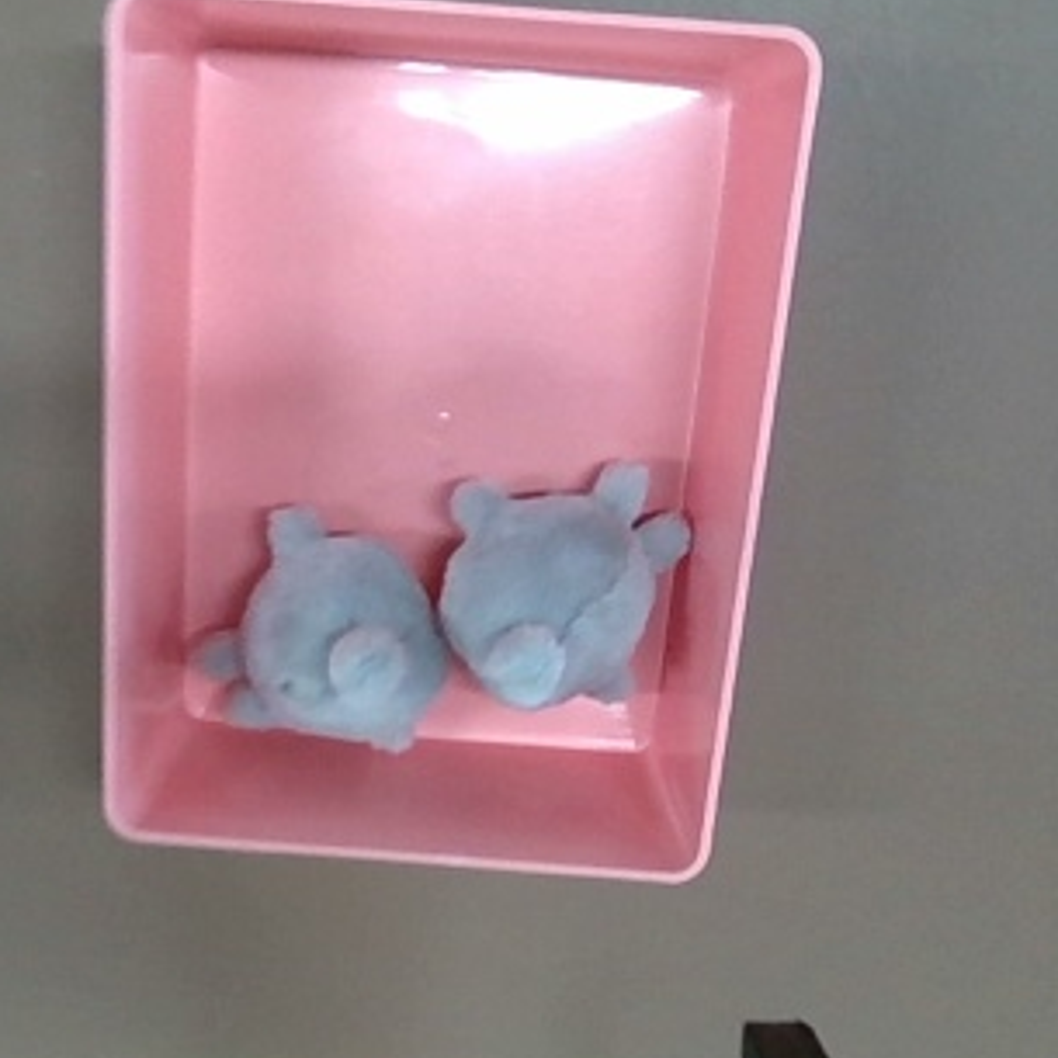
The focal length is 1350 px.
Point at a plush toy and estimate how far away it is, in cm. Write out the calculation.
Position in the image: (553, 574)
Edge pixels: (443, 597), (654, 579)
Size in pixels = √((654 − 443)² + (597 − 579)²) = 212 px
Actual size ≈ 8.7 cm
Depth = focal length × actual size ÷ size in pixels = 1350 × 8.7 ÷ 212 = 55.4 cm
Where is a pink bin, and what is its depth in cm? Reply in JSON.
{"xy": [431, 244], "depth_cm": 56.0}
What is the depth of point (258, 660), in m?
0.556
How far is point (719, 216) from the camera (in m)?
0.552
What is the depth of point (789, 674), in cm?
61.0
